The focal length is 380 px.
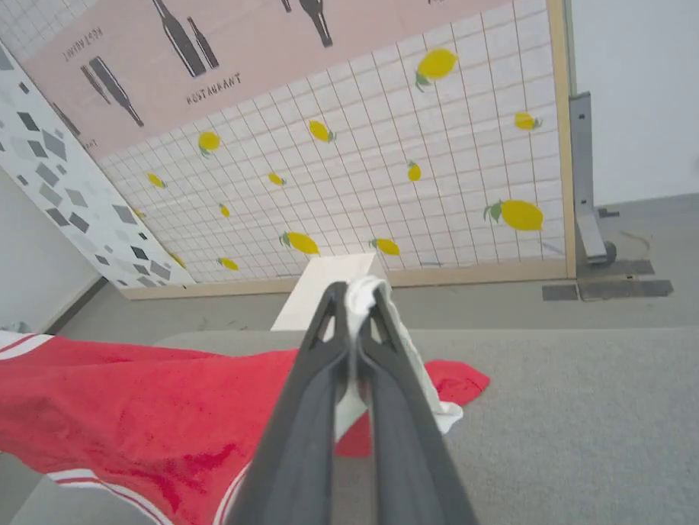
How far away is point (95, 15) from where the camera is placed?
32.11 inches

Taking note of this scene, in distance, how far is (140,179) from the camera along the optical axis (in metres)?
1.150

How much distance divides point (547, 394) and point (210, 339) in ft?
1.728

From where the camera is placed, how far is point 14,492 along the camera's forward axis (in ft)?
3.668

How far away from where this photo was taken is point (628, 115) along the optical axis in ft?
2.654

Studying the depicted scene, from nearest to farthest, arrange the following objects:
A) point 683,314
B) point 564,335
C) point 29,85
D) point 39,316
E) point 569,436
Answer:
point 569,436 → point 564,335 → point 683,314 → point 29,85 → point 39,316

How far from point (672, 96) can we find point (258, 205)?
99.0cm

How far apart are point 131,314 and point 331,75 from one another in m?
1.457

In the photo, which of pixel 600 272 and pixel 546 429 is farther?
pixel 600 272

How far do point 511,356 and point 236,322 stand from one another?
3.513 ft

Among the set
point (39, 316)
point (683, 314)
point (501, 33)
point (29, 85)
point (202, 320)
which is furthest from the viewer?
point (39, 316)

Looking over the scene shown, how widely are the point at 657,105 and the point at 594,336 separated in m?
0.663

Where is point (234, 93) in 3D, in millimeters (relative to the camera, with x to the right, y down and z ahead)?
(-264, -388, 850)

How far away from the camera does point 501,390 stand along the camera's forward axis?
38.8cm

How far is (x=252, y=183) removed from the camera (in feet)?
3.346

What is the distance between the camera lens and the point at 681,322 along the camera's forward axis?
72.9 centimetres

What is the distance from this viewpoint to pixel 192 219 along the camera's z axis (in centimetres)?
120.4

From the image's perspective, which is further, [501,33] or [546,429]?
[501,33]

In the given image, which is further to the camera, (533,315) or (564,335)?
(533,315)

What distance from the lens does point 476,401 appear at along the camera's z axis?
387 millimetres

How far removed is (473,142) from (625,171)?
0.418 meters

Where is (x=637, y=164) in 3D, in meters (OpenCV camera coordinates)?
(0.664, -0.226, 0.869)

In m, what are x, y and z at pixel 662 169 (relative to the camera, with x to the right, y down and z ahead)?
(0.716, -0.214, 0.860)
